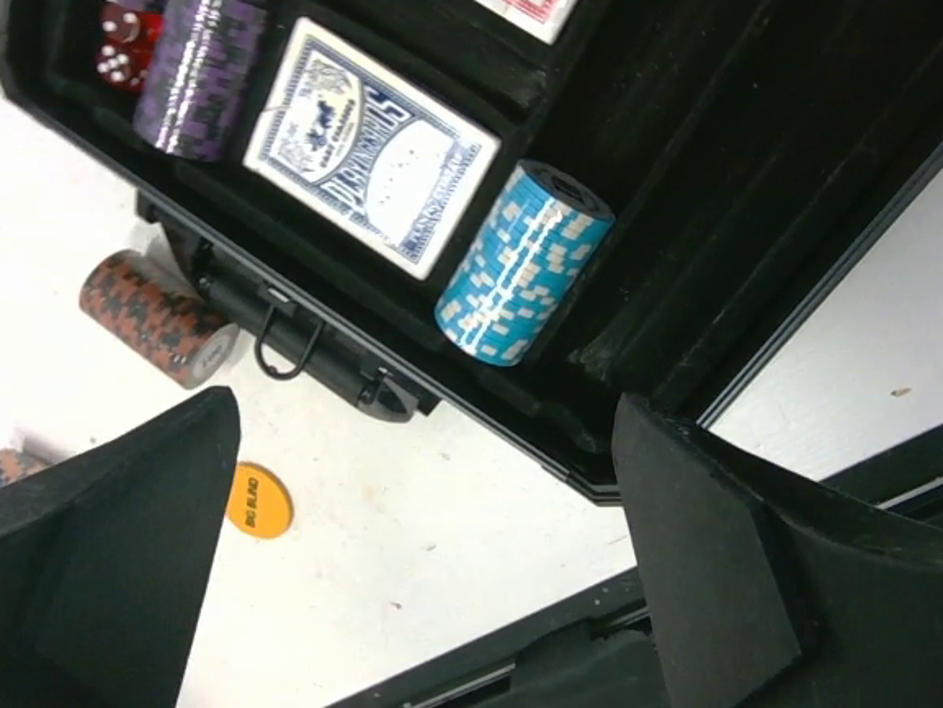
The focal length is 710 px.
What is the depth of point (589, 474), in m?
0.275
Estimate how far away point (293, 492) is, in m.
0.391
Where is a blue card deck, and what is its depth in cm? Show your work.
Location: (373, 144)
Edges: (271, 89), (463, 211)
Size in pixels = sqrt((463 - 271)^2 + (211 - 89)^2) = 227 px
Real size: about 9.0 cm
Depth = focal length * real size / size in pixels = 710 * 9.0 / 227 = 28.1 cm
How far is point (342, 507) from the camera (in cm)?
38.2
